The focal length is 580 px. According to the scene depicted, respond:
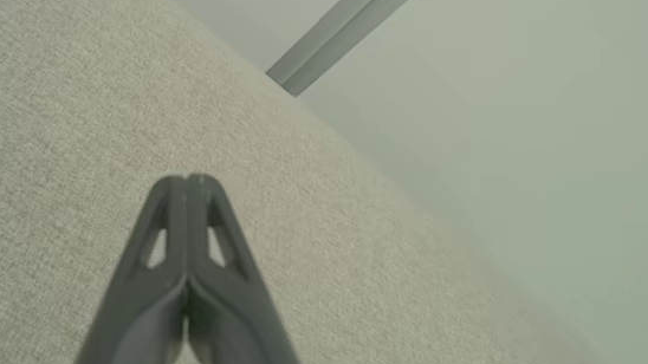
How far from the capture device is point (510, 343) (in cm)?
50.8

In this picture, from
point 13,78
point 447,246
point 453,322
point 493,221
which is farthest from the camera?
point 493,221

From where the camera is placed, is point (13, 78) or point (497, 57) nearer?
point (13, 78)

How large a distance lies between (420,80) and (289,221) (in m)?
0.572

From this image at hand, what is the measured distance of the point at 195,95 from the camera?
14.21 inches

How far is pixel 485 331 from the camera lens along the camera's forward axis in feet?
1.584

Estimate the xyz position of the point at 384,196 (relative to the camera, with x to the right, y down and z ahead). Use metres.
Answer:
(0.048, 0.012, 0.510)

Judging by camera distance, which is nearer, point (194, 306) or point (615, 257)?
point (194, 306)

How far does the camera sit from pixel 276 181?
14.56 inches

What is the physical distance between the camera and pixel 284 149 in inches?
16.19

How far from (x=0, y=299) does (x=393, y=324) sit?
0.246 metres

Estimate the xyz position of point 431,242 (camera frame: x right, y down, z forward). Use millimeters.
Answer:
(86, 51, 525)

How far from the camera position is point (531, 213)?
1.031 metres

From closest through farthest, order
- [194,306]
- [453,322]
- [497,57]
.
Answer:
[194,306] < [453,322] < [497,57]

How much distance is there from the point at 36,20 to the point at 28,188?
0.115 metres

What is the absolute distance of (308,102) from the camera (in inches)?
34.91

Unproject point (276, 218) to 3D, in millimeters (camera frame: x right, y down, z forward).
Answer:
(-28, 21, 343)

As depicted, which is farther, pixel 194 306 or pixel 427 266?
pixel 427 266

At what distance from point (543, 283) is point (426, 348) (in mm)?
804

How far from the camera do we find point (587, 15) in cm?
83.6

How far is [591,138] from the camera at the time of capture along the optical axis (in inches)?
37.48

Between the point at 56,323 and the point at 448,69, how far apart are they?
753 mm

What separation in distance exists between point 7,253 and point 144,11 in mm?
242
